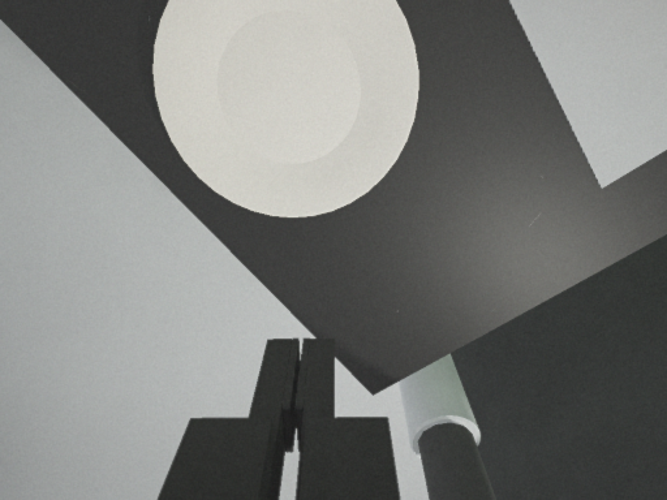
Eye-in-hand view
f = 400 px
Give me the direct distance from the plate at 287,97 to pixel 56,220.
123 cm
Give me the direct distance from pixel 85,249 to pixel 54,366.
56 cm
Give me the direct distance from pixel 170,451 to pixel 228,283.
91 cm
